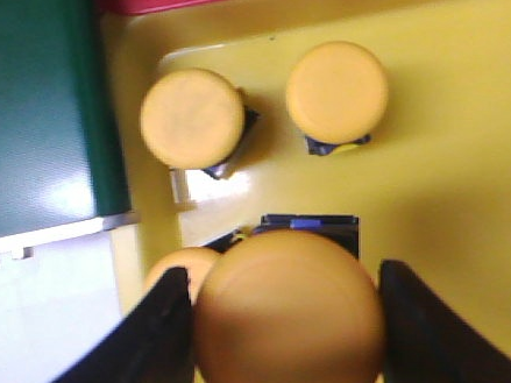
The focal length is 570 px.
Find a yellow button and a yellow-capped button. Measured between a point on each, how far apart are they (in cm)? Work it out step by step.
Yellow button: pixel (336, 87), depth ≈ 21.2 cm
Yellow-capped button: pixel (290, 323), depth ≈ 9.9 cm
Difference in the image plane ≈ 5.7 cm
Depth difference = 21.2 - 9.9 = 11.3 cm
Straight-line distance = √(difference in the image plane² + depth difference²) = √(5.7² + 11.3²) = 12.7 cm
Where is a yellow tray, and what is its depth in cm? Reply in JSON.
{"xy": [504, 177], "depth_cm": 28.3}
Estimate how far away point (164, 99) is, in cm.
21.2
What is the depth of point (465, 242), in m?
0.281
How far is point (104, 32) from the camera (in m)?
0.257
